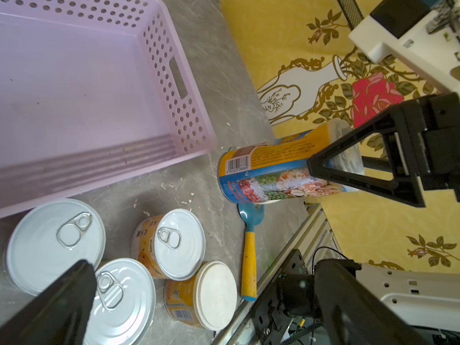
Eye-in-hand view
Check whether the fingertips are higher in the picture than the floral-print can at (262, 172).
No.
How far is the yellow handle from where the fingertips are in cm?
Distance is 34.9 centimetres.
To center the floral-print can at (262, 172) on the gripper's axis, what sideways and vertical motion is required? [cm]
Move 6.4 centimetres right and 5.2 centimetres down.
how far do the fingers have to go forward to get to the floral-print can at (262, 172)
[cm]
14.5 centimetres forward.
